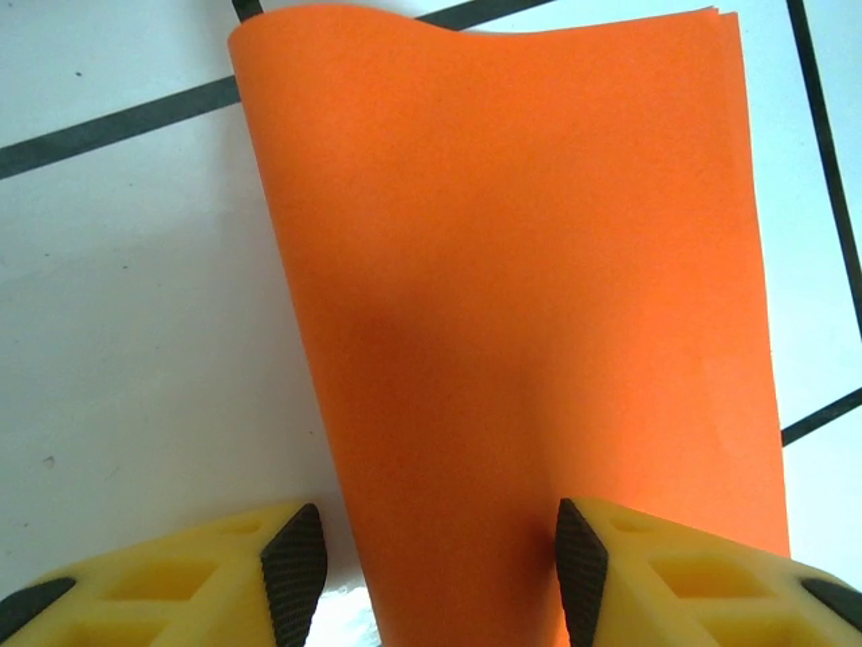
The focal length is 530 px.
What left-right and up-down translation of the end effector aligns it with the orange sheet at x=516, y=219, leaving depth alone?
Right: 1.3 centimetres, then up: 4.8 centimetres.

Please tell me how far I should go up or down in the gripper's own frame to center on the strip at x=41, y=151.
Up: 6.1 centimetres.

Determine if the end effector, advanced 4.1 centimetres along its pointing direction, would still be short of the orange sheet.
No.

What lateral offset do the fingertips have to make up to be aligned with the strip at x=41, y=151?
Left: 5.8 centimetres.

